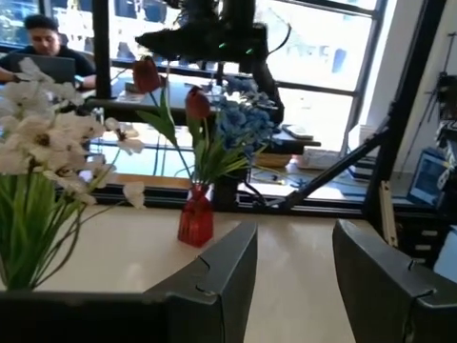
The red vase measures 0.2 ft across.
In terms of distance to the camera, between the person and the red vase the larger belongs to the person.
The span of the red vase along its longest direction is 0.4 ft.
